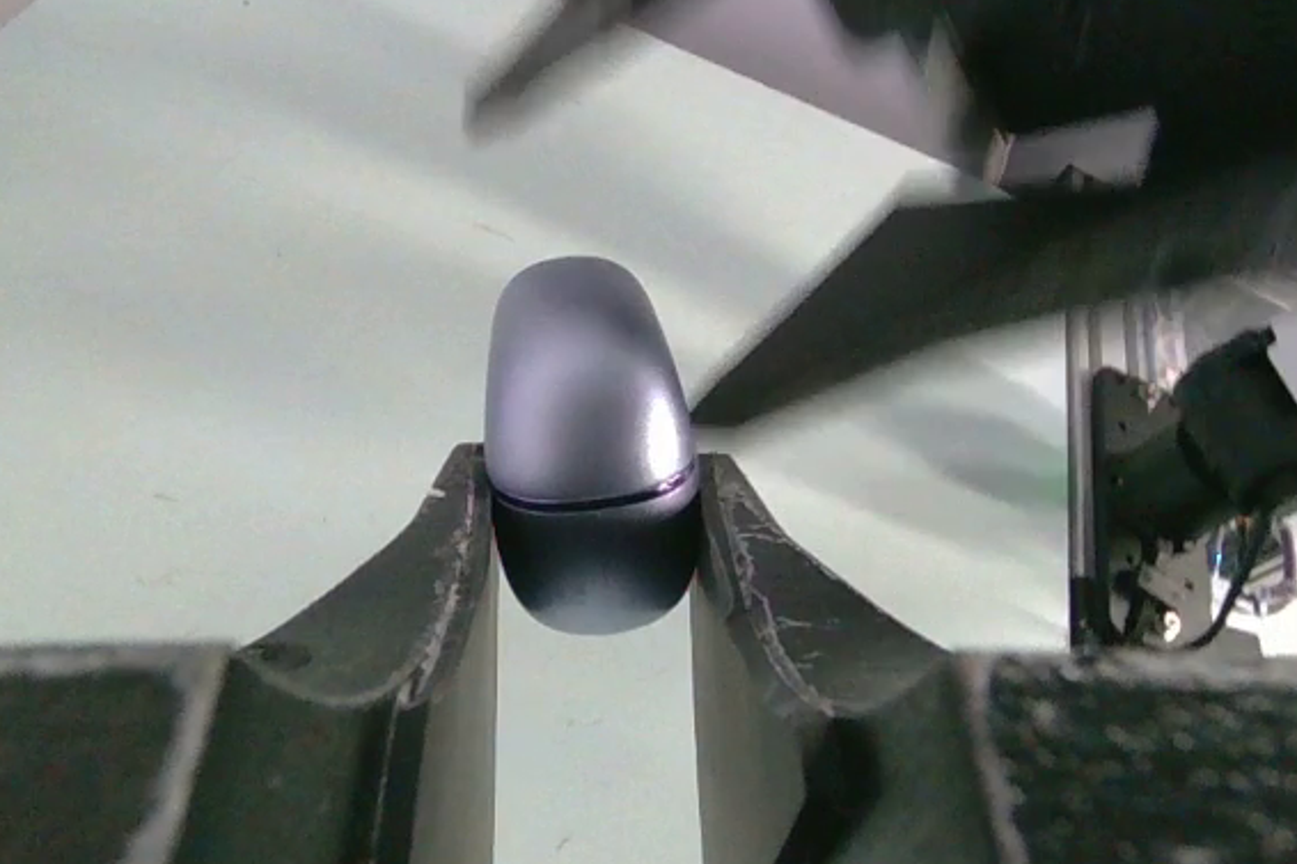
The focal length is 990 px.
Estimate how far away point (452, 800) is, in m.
0.077
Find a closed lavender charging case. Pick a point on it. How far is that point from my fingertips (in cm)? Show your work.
Where the fingertips would meet: at (612, 475), depth ≈ 14.9 cm
Closed lavender charging case: at (585, 397), depth ≈ 12.3 cm
Ahead = object depth − fingertip depth = 12.3 − 14.9 = -2.6 cm
Right of the fingertips ≈ -0.3 cm
Down from the fingertips ≈ -1.3 cm
Distance = √(ahead² + right² + down²) = √((-2.6)² + (-0.3)² + (-1.3)²) = 2.9 cm
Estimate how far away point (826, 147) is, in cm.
73.4
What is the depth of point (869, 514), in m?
0.556
